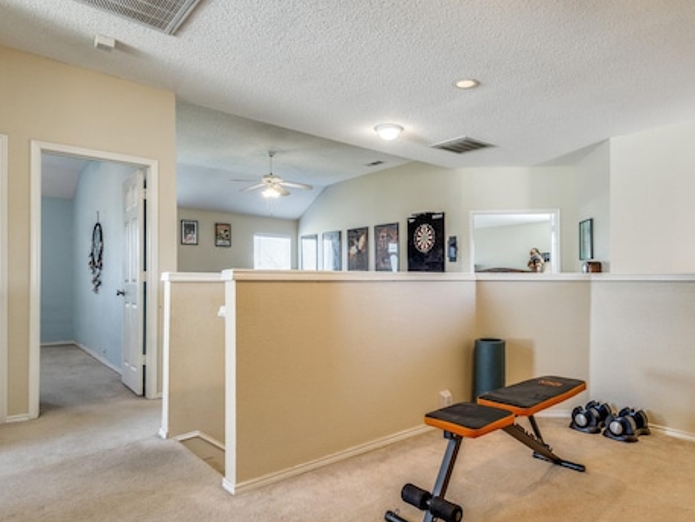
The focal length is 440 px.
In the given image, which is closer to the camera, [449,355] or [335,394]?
[335,394]

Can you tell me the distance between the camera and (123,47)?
3303mm

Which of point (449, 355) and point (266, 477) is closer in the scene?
point (266, 477)

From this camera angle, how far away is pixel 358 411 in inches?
107

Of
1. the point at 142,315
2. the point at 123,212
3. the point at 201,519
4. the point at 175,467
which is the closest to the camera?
the point at 201,519

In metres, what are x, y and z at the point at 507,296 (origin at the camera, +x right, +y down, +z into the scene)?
(1.32, 0.29, 3.52)

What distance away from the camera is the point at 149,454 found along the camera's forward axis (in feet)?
9.00

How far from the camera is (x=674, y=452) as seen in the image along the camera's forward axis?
8.58 ft

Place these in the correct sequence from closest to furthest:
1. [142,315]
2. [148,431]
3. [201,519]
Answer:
[201,519] → [148,431] → [142,315]

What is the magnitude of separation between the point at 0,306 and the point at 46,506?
6.03 ft

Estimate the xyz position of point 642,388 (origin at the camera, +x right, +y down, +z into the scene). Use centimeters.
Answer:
(223, 97, 313)

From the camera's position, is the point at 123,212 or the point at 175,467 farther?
the point at 123,212

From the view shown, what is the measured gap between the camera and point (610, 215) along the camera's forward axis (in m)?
4.66

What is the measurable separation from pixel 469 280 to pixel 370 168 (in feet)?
15.4

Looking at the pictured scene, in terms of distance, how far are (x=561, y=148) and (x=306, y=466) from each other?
4696 mm

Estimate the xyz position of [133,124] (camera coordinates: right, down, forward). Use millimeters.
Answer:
(-1798, -1151, 3932)

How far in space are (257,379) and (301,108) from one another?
2870mm

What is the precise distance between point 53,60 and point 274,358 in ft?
9.86

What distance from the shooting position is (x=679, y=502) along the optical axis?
6.54 feet

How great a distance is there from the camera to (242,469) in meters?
2.24

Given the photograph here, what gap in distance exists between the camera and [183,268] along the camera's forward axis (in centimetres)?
923

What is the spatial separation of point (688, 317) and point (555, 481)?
166 cm
